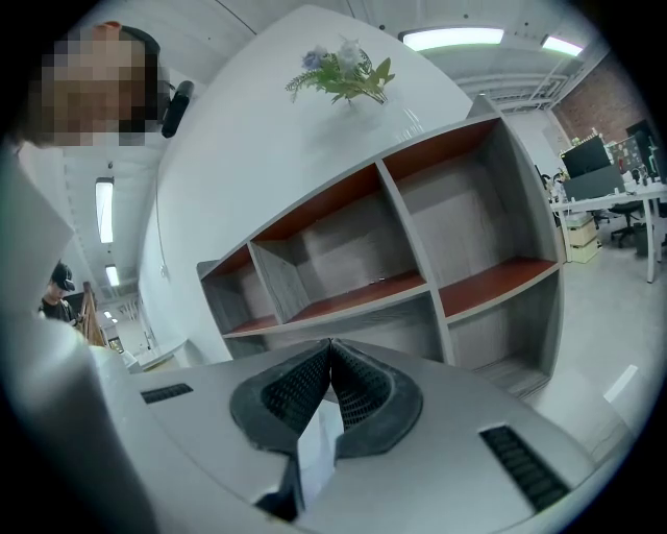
Operator: From the viewpoint of this shot, is the surface at (296, 219) under 42 cm away? Format: JSON
Robot: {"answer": true}
Operator: So how far away from us is the surface at (247, 246) in this picture? Give it in centimeters. Roughly is fine. Format: JSON
Robot: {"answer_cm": 35}
Operator: How far does the surface at (292, 195) lie from the point of view of this shot? Give it in centimeters. Roughly is fine. Format: JSON
Robot: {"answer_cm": 42}
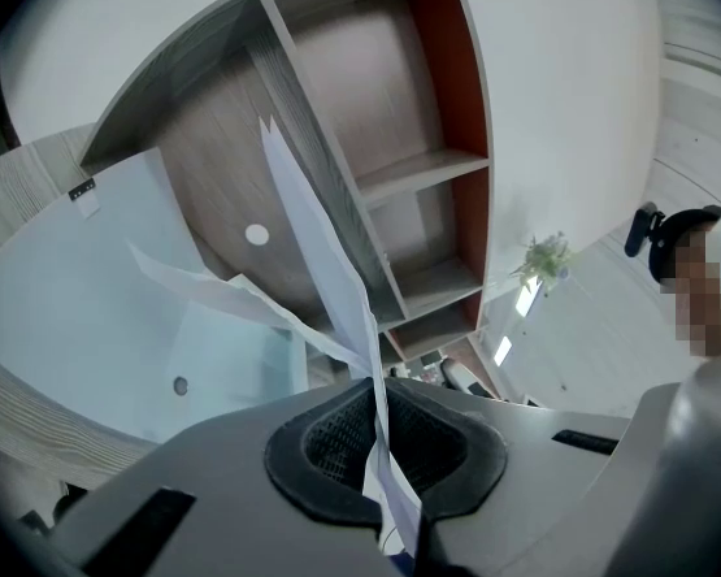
Operator: From the viewpoint of this shot, is the surface at (217, 342) under 50 cm away? Format: JSON
Robot: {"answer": true}
Operator: So how far away from us is the surface at (411, 115) in this picture? Give it in centimeters. Roughly is fine. Format: JSON
Robot: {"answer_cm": 27}
Operator: How far does the surface at (503, 208) lie from the point of view of this shot? Give it in centimeters. Roughly is fine. Format: JSON
Robot: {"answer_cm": 44}
